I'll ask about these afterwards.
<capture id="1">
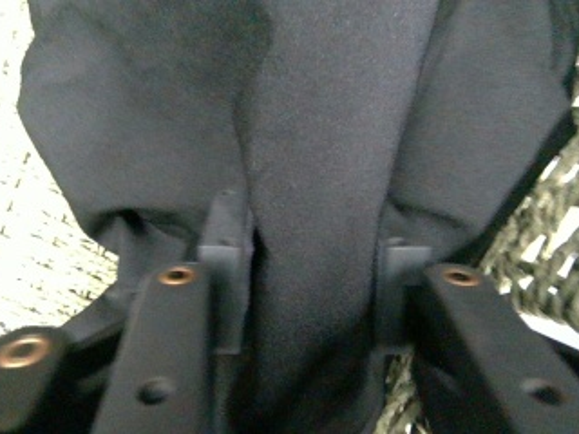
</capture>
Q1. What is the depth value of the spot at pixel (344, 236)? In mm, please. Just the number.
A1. 85

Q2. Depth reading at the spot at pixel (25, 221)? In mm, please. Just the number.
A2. 182

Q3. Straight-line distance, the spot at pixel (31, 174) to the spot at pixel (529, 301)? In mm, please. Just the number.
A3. 205

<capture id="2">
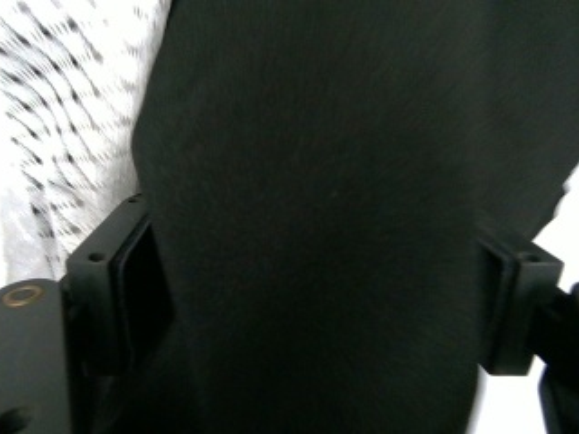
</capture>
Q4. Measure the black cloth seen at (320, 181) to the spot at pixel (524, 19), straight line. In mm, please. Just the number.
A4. 133

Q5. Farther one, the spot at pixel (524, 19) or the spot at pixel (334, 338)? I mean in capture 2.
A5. spot at pixel (524, 19)

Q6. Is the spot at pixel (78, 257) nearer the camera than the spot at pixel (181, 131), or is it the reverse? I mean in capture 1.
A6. spot at pixel (181, 131)

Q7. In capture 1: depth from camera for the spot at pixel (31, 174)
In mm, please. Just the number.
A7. 179

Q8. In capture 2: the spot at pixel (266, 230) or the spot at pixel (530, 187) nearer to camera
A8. spot at pixel (266, 230)

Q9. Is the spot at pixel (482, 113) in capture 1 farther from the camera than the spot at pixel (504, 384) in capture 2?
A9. No.

